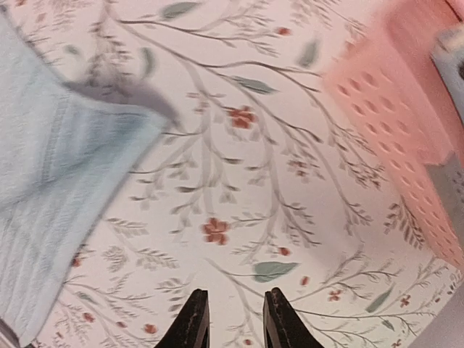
> To tow the pink basket @ [387, 85] further from the centre of the photo, which side of it should the rope be tied to, right or left?
right
> To keep a napkin apart from the towel @ [69, 145], which side of the photo, right or left, should it be placed on?
right
